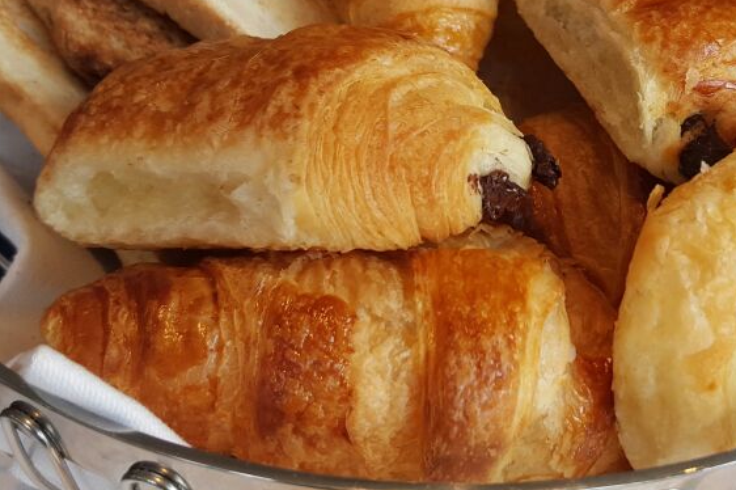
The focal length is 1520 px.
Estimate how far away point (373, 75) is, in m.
0.339
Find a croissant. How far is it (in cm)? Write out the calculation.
Pixel: (362, 360)
Edges: (43, 334), (607, 376)
Size in pixels = √((607 - 43)² + (376 - 334)²) = 566 px
Real size ≈ 12.0 cm
Distance from the camera = focal length · real size / size in pixels = 1520 · 12.0 / 566 = 32.2 cm
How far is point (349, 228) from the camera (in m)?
0.324
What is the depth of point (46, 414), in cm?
29.4
